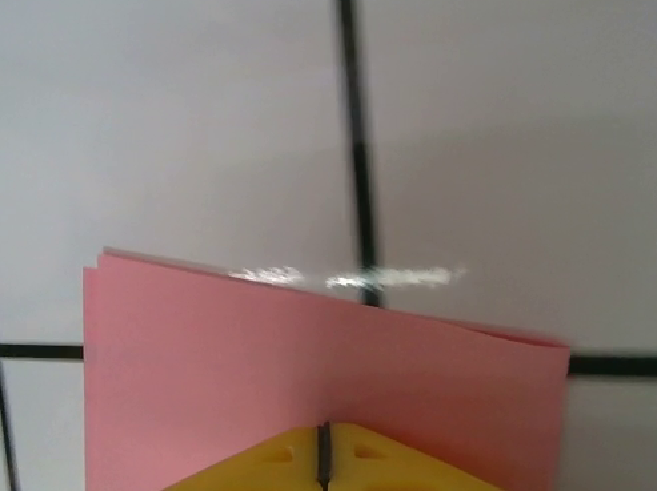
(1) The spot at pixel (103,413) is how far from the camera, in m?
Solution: 0.115 m
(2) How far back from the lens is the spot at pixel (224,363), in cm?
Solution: 10.2 cm
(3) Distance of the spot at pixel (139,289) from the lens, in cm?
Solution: 10.8 cm
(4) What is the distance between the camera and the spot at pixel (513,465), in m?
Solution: 0.082 m
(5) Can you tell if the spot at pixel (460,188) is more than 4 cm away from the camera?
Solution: Yes
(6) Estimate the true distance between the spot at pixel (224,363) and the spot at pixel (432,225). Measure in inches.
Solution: 1.9 in
